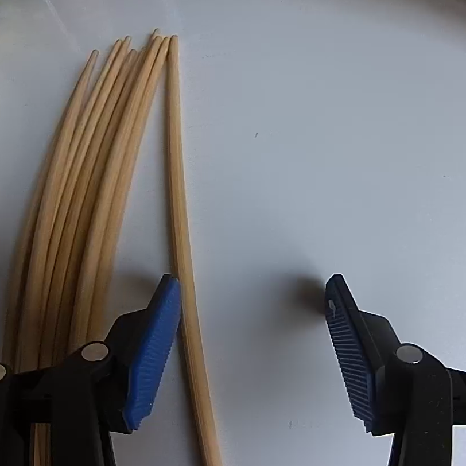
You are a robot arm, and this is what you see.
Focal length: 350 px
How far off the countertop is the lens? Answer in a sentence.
The camera is 0.131 m above the countertop.

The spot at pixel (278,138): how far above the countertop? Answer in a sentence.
The spot at pixel (278,138) is 0.000 m above the countertop.

